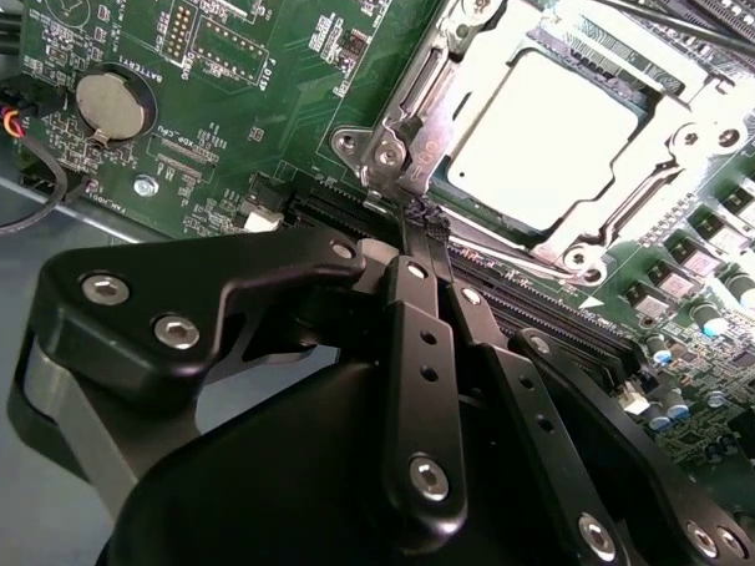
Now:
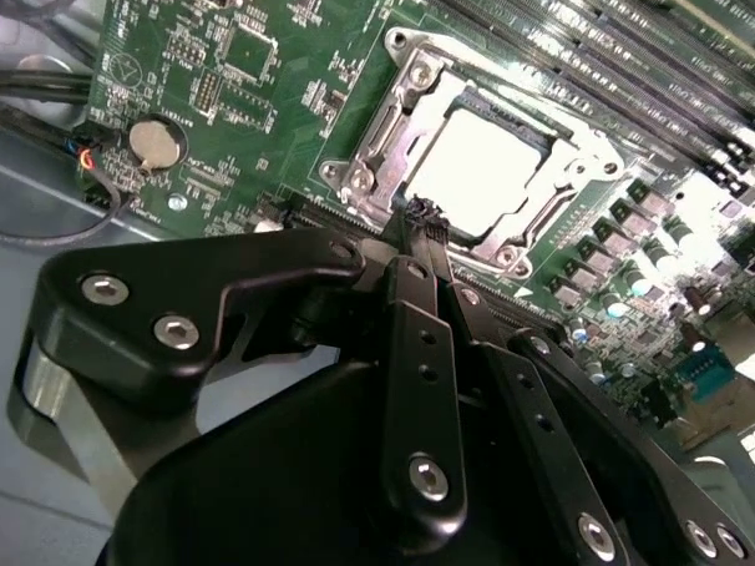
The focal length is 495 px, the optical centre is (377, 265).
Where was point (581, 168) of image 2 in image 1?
[691, 138]
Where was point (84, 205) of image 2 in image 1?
[23, 189]
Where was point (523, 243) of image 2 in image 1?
[600, 240]
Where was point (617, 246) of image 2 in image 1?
[726, 244]
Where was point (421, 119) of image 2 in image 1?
[475, 67]
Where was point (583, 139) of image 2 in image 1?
[698, 95]
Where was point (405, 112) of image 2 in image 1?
[453, 59]
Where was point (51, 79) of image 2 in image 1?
out of view
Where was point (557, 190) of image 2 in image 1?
[655, 167]
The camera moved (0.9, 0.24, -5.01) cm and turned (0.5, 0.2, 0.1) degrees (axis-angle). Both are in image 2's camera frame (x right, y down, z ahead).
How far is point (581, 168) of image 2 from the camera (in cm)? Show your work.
Same point in image 1: (691, 138)
Lens distortion: small
Without the rotation = (691, 138) rotated by (-0.5, -0.2, -0.1) degrees = (688, 142)
Disparity in x = 688 − 581 = 107 px
Pixels from centre = 688 − 377 = 311 px
Depth = (focal length × move right − pixels from centre × move ahead) ÷ disparity = (495 × 0.9 − 311 × (-5.01)) ÷ 107 = (445.5 − (-1558.11)) ÷ 107 = 2003.61 ÷ 107 = 18.7 cm
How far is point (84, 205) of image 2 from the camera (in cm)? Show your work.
Same point in image 1: (23, 189)
Lens distortion: small
Without the rotation = (23, 189) rotated by (-0.5, -0.2, -0.1) degrees = (21, 194)
Disparity in x = 21 − 84 = -63 px
Pixels from centre = 21 − 377 = -356 px
Depth = (focal length × move right − pixels from centre × move ahead) ÷ disparity = (495 × 0.9 − (-356) × (-5.01)) ÷ (-63) = (445.5 − 1783.56) ÷ (-63) = -1338.06 ÷ (-63) = 21.2 cm
